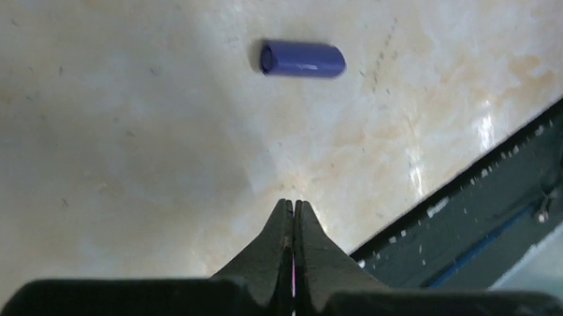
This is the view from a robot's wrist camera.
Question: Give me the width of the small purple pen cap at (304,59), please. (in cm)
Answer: 1.3 cm

